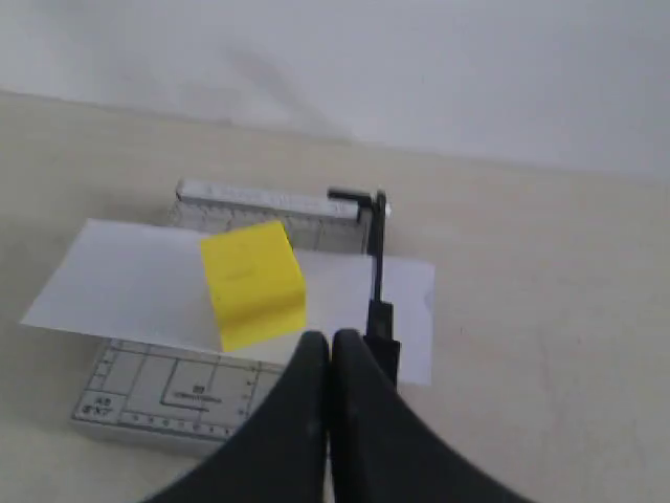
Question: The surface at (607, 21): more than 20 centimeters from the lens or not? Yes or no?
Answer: yes

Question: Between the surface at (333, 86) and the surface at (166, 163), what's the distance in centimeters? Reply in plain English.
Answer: 19.4 centimeters

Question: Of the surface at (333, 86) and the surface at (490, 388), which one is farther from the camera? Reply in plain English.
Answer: The surface at (333, 86) is more distant.

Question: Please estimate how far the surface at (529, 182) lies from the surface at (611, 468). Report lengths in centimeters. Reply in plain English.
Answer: Somewhere around 28.7 centimeters.

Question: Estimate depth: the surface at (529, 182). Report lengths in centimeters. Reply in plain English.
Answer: Somewhere near 54.8 centimeters.

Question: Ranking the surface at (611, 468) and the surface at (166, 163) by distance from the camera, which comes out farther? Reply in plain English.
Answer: The surface at (166, 163) is further.

